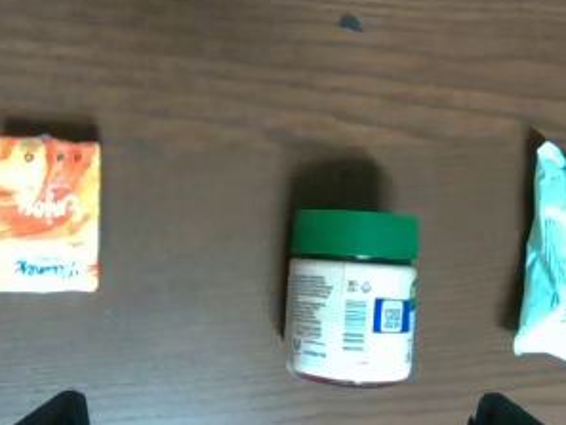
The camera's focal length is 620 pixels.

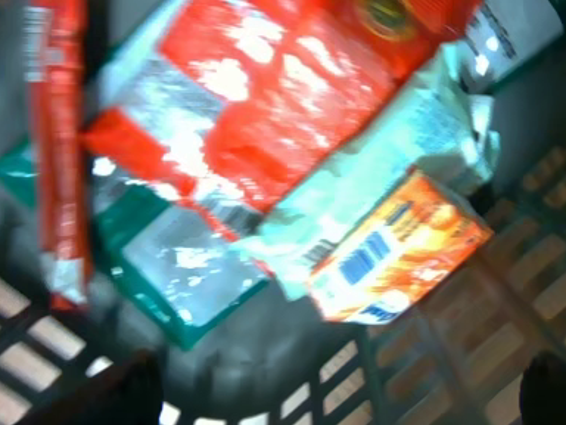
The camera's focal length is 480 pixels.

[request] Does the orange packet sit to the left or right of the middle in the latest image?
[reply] right
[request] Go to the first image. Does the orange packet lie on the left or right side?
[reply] left
